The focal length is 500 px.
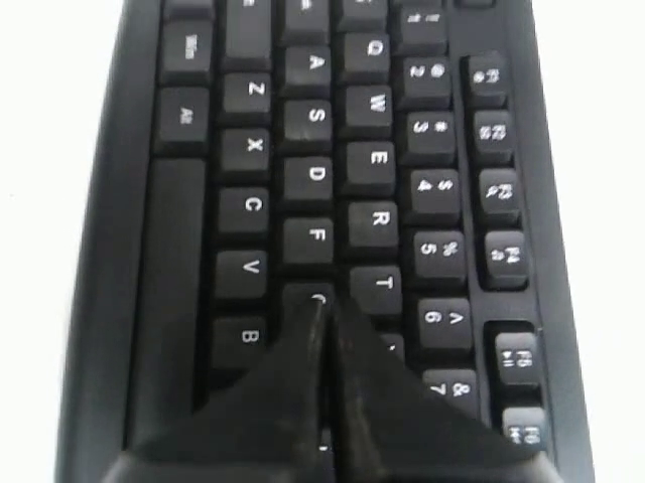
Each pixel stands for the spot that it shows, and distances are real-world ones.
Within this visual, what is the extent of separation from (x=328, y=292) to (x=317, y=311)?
0.119ft

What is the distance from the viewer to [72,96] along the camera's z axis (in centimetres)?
17.5

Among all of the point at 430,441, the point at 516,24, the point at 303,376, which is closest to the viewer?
the point at 430,441

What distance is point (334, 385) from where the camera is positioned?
9.9 centimetres

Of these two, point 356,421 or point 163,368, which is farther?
point 163,368

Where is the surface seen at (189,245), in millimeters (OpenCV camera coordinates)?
(-39, 7, 145)

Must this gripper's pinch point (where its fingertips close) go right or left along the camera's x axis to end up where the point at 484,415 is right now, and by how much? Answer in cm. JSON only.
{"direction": "right", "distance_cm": 4.2}

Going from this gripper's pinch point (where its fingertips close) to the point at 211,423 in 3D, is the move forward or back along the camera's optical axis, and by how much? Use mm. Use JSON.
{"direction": "back", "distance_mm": 57}

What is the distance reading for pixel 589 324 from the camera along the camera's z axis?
0.161 m

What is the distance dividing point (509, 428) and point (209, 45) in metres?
0.144

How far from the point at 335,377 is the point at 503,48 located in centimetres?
12.4

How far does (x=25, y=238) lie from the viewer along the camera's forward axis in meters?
0.163

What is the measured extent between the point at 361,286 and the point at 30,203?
11.3 centimetres

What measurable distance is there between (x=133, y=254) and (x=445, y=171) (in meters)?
0.096

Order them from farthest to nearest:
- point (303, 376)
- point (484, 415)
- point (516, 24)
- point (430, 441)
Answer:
1. point (516, 24)
2. point (484, 415)
3. point (303, 376)
4. point (430, 441)

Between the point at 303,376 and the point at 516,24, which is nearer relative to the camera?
the point at 303,376

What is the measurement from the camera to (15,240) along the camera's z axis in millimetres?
162

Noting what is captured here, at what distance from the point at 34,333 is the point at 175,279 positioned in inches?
2.05

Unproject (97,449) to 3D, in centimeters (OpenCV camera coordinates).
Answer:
(-6.0, 6.1, 13.4)

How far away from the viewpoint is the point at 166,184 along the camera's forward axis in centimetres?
15.1

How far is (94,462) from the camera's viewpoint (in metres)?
0.133

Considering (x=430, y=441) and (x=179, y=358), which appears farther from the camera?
(x=179, y=358)

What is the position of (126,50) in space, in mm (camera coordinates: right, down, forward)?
(-65, -56, 166)

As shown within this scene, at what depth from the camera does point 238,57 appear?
16.0cm

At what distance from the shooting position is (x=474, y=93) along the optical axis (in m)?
0.157

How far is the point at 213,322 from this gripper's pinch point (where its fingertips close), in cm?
3.8

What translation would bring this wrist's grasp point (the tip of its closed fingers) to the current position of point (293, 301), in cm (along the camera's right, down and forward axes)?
(-1.0, -1.1, 2.0)
